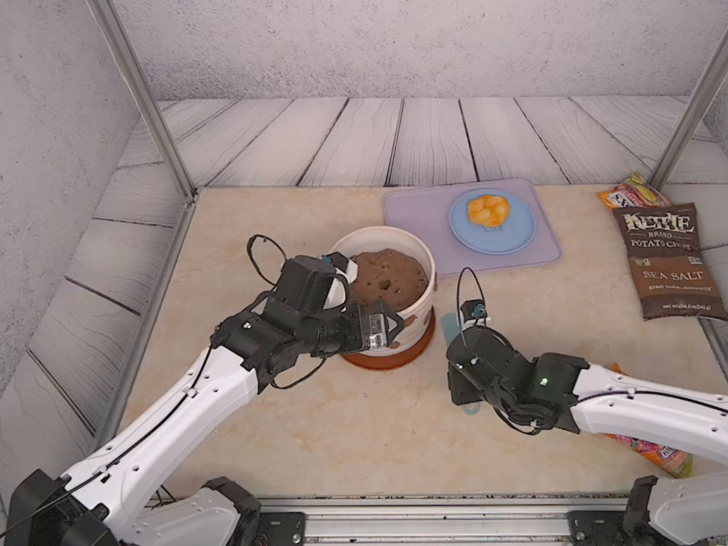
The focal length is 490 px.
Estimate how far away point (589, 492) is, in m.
0.807
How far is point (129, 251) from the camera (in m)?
1.020
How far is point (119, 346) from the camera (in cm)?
97.7
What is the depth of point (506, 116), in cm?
111.2
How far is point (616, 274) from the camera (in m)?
1.064
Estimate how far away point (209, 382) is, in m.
0.502
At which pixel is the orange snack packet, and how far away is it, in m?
(634, 192), 1.173 m
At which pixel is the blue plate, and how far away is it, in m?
(486, 221), 1.132 m
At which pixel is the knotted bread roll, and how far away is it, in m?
(487, 209), 1.138 m
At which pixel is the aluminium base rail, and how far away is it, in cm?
(365, 535), 76.0 cm
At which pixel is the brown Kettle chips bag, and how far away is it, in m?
(671, 280), 1.028 m
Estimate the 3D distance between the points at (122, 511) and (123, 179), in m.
0.744
